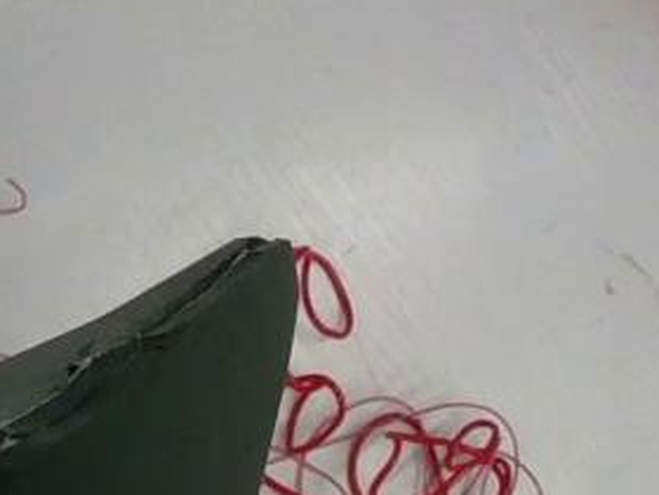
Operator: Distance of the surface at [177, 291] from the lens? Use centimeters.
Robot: Approx. 12.4 centimeters
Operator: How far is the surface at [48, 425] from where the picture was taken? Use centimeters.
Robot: Approx. 8.8 centimeters
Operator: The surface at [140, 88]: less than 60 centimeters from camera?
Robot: Yes
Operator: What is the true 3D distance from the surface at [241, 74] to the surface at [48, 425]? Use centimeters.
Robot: Approx. 29.9 centimeters
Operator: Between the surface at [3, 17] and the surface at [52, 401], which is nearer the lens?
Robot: The surface at [52, 401]
